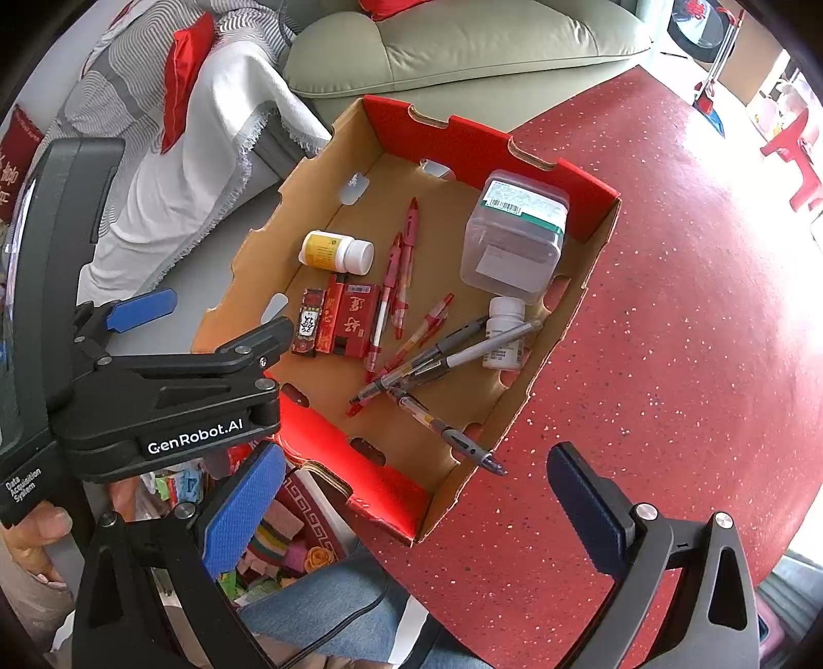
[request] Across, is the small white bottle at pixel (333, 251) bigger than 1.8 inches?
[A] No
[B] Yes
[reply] [A] No
